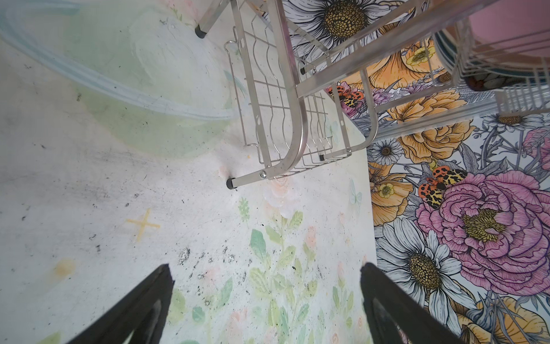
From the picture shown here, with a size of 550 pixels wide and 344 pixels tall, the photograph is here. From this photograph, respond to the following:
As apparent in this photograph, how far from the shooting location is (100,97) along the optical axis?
19.1 centimetres

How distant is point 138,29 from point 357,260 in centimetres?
70.1

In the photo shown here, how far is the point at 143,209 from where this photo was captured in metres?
0.207

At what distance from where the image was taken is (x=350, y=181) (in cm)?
66.3

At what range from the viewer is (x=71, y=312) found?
0.519 ft

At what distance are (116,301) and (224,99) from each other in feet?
0.889

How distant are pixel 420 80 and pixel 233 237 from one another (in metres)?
0.723

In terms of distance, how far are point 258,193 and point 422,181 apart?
0.746 meters

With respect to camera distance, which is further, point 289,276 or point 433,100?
point 433,100

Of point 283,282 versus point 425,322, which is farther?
point 283,282

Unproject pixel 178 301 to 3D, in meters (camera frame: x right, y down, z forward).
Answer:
(-0.110, 0.137, 0.220)

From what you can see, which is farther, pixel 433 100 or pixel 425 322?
pixel 433 100

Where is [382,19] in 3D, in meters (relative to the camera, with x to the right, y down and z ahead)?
(0.234, -0.313, 0.423)

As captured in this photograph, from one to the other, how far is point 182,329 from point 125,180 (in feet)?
0.549

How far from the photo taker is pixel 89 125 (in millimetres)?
181

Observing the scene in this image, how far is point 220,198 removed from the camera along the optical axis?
0.280 metres

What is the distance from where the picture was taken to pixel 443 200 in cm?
72.5

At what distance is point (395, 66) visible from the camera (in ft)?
1.908

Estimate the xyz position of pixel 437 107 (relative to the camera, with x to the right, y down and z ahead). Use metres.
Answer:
(0.606, -0.227, 0.742)

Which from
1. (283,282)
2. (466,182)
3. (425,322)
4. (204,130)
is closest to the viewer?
(425,322)

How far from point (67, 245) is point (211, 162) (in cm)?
16.1

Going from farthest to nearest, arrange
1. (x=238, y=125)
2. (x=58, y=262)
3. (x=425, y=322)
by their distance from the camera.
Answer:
1. (x=238, y=125)
2. (x=58, y=262)
3. (x=425, y=322)

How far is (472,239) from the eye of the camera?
2.160 ft
